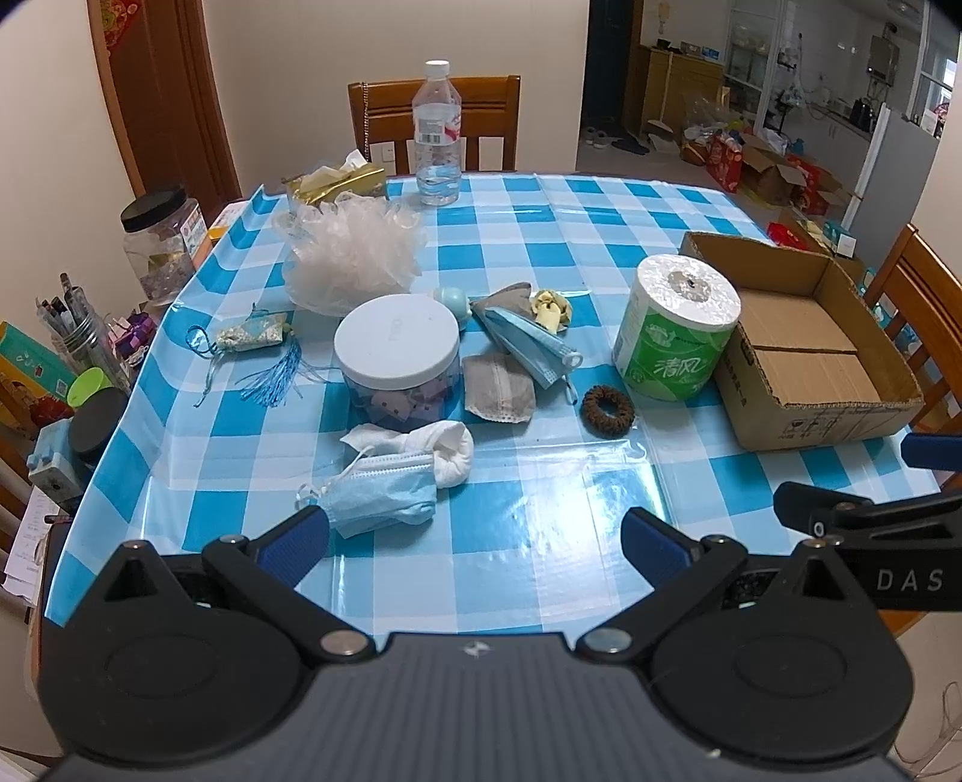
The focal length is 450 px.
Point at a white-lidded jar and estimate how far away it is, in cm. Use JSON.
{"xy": [397, 354], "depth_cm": 33.3}
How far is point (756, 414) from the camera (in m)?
0.328
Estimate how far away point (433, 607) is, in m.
0.282
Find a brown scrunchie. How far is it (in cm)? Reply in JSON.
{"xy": [606, 411], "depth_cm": 38.3}
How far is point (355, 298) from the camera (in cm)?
41.1
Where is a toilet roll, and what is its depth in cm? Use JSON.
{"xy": [676, 325], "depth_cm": 32.9}
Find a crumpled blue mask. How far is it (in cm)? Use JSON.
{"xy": [378, 497], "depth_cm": 28.7}
